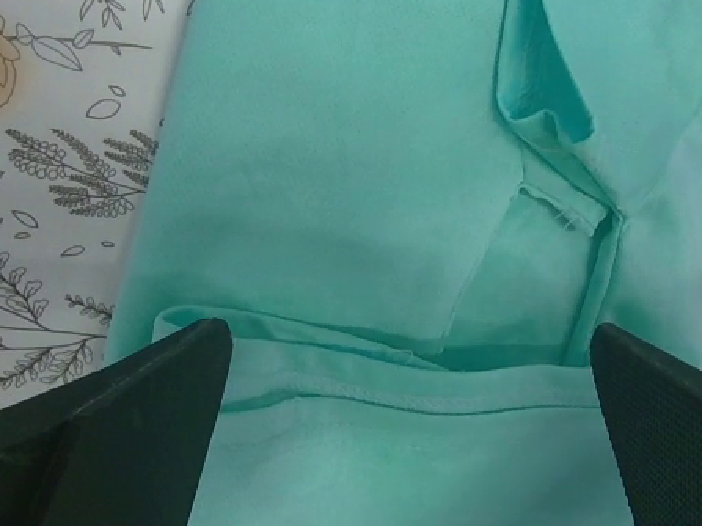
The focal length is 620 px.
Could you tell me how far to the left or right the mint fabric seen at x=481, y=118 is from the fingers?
23 millimeters right
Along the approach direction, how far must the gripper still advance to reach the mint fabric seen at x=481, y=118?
83 millimeters
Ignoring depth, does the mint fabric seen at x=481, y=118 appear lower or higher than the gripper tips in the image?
higher
